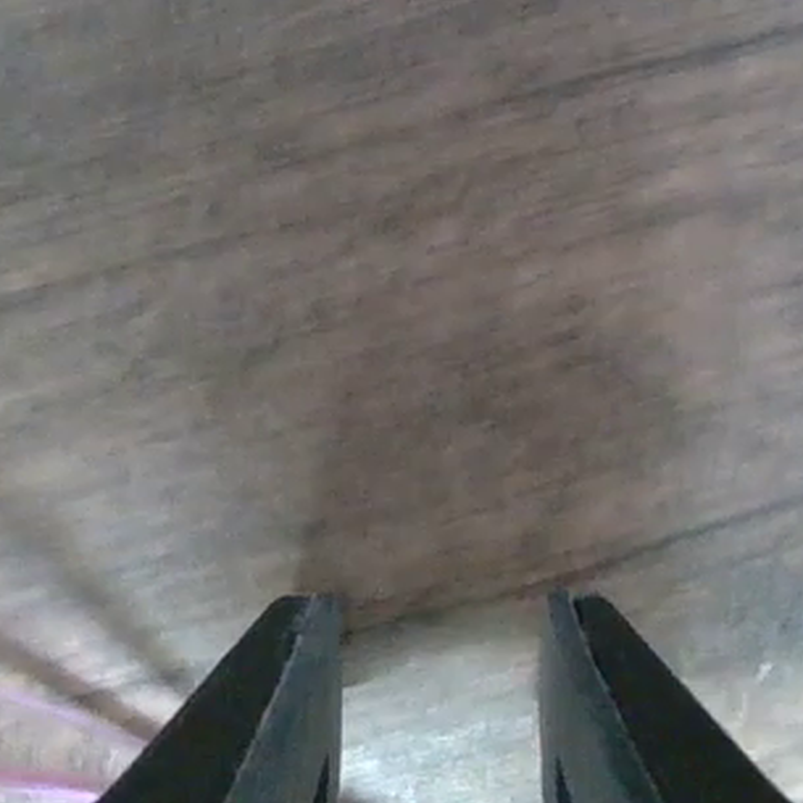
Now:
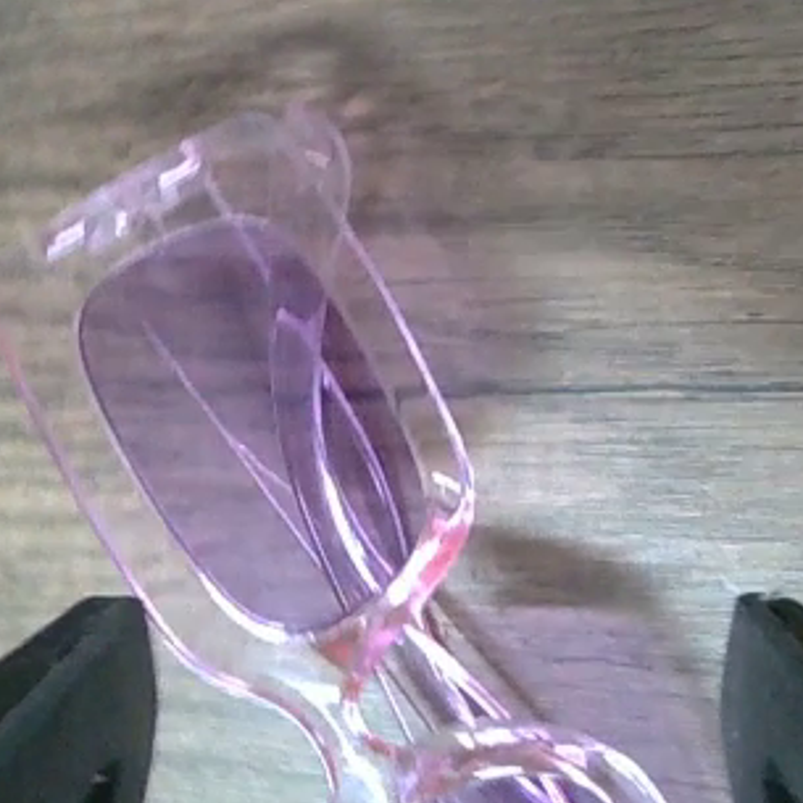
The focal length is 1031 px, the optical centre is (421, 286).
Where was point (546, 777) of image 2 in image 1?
out of view
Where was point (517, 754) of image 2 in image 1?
out of view
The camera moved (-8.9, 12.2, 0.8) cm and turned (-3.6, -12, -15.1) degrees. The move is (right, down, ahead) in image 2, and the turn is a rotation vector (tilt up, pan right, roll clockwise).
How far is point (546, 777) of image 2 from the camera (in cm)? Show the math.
Same point in image 1: out of view, so can't triangulate
Depth ≈ 13.9 cm
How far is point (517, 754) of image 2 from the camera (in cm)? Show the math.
Same point in image 1: out of view, so can't triangulate
Depth ≈ 13.7 cm
